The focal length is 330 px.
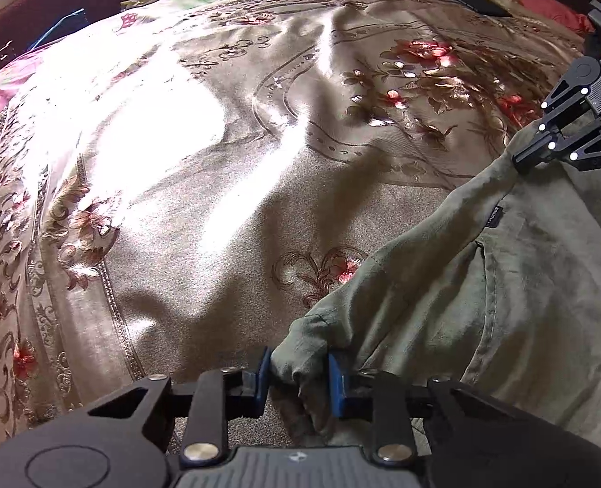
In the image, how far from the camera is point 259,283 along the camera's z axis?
176mm

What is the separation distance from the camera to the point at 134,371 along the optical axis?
15.2 centimetres

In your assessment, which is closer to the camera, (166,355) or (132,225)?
(166,355)

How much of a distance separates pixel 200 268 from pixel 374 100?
0.252 meters

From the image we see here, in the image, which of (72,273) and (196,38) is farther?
(196,38)

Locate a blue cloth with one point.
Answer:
(58, 26)

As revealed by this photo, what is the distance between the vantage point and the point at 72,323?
0.167 meters

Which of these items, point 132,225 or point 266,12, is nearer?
point 132,225

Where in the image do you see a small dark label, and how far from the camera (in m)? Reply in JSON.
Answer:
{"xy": [493, 216], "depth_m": 0.198}

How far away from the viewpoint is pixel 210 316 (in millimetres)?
165

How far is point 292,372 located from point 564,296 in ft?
0.604

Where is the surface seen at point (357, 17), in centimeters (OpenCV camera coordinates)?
(9.9, -40.2, 47.4)

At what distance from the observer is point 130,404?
0.072 m

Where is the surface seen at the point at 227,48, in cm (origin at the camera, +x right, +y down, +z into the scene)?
(-9.7, -26.8, 38.5)

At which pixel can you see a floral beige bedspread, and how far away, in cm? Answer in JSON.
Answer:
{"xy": [205, 191], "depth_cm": 22.1}

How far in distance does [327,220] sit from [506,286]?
4.56 inches

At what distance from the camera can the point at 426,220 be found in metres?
0.186

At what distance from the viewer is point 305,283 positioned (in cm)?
17.8

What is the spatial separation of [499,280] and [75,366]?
0.256m

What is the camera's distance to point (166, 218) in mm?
206
